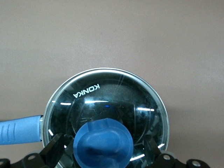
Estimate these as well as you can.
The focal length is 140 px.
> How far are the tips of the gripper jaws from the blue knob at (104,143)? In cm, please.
approx. 3.3cm
